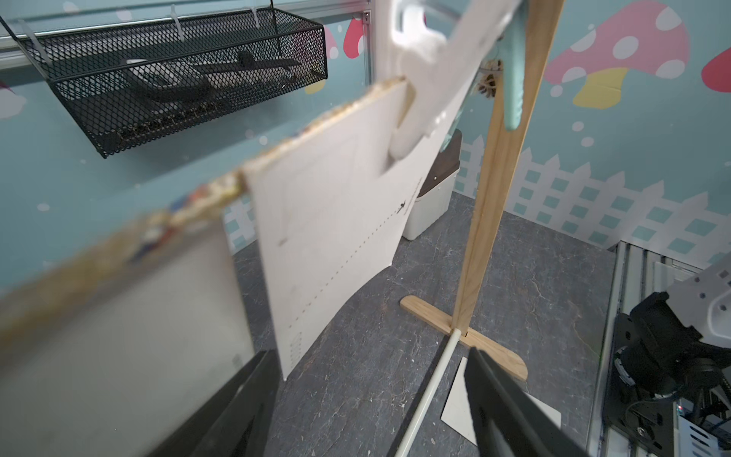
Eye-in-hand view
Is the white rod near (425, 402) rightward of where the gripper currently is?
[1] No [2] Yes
[2] Yes
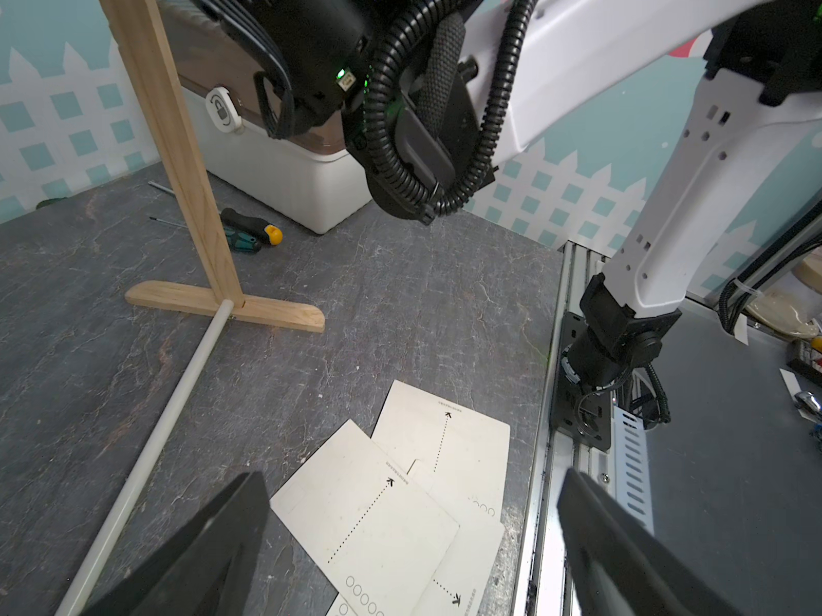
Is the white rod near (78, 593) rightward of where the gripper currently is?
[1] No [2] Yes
[1] No
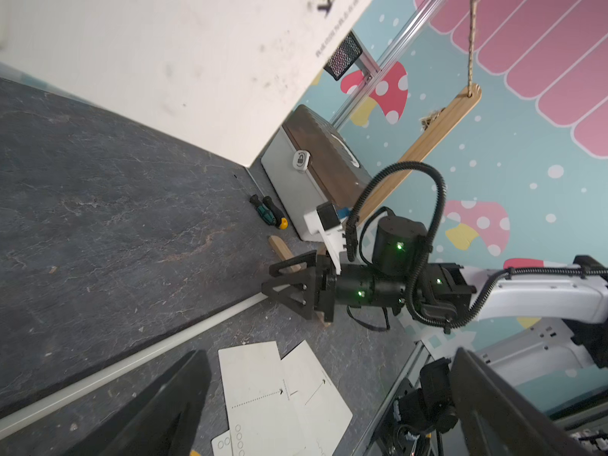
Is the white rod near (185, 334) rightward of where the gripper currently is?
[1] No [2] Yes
[1] No
